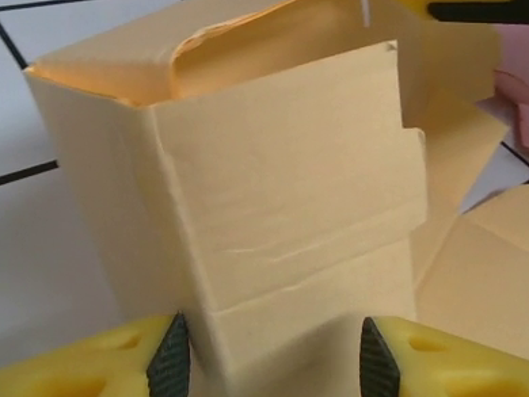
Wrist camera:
- Alignment to the paper box seen at [284, 170], two components please: lateral and vertical.
- 0.1 cm to the right / 3.3 cm up
- Let me know the depth of the paper box seen at [284, 170].
- 8.0 cm
